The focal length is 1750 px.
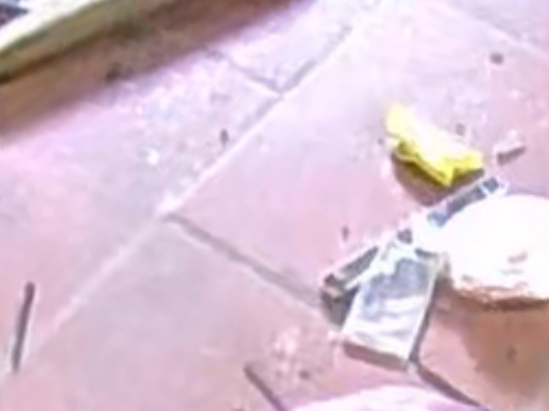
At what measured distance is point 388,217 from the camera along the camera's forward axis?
1.671m

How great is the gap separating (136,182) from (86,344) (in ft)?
0.603

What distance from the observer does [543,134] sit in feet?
5.750

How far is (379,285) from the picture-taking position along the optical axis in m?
1.620

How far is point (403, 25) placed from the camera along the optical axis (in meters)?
1.850

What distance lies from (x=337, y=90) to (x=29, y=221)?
337mm

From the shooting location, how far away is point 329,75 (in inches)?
71.19

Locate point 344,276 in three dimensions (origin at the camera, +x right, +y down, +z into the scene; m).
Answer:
(0.065, 0.066, 1.628)

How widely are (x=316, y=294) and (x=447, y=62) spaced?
13.22 inches

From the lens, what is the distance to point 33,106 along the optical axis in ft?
5.878

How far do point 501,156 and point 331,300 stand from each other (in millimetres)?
251

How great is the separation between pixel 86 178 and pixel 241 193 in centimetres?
15.0

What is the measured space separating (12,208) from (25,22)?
240 millimetres

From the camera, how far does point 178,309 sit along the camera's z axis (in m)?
1.627

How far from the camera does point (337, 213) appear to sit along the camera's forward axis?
1.677m

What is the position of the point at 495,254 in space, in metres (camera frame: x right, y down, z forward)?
(0.207, 0.046, 1.639)

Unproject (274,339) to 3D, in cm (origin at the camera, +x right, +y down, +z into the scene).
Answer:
(0.0, 12.2, 159.3)

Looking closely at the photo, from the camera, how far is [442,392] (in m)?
1.529
